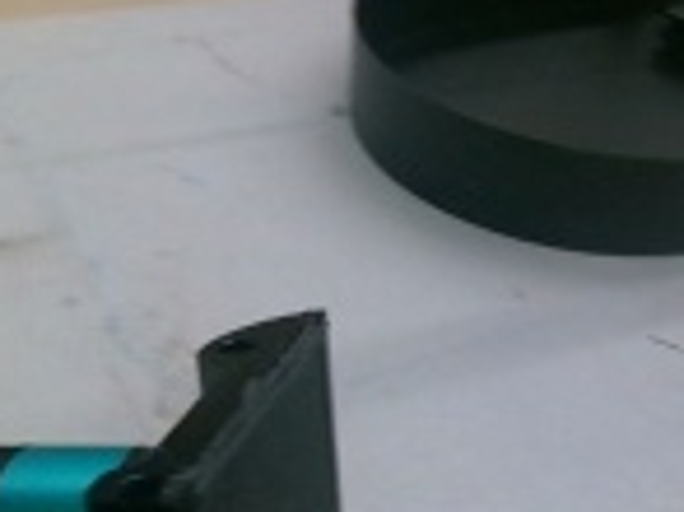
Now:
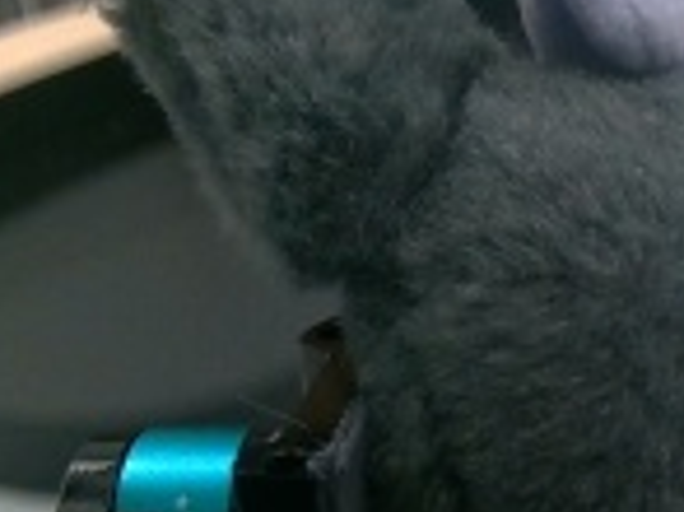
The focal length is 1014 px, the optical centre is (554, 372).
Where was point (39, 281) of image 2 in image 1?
[495, 94]
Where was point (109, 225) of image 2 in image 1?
[552, 70]
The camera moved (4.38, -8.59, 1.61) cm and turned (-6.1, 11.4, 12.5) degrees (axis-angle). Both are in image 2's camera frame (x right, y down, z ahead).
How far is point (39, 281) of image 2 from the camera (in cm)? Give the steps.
In image 1: (495, 94)
Lens distortion: small
With the camera's turn undone = (495, 94) rotated by (6.1, -11.4, -12.5) degrees = (206, 5)
Shift in y = 5 - 281 = -276 px
Pixels from centre = 5 - 372 = -367 px
Depth = (focal length × move down - pixels from centre × move ahead) / shift = (1014 × (-8.59) - (-367) × 1.61) / (-276) = (-8710.26 - (-590.87)) / (-276) = -8119.39 / (-276) = 29.4 cm
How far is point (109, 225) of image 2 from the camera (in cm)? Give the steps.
In image 1: (552, 70)
Lens distortion: small
With the camera's turn undone = (552, 70) rotated by (6.1, -11.4, -12.5) degrees = (262, -31)
Shift in y = -31 - 225 = -256 px
Pixels from centre = -31 - 372 = -403 px
Depth = (focal length × move down - pixels from centre × move ahead) / shift = (1014 × (-8.59) - (-403) × 1.61) / (-256) = (-8710.26 - (-648.83)) / (-256) = -8061.43 / (-256) = 31.5 cm
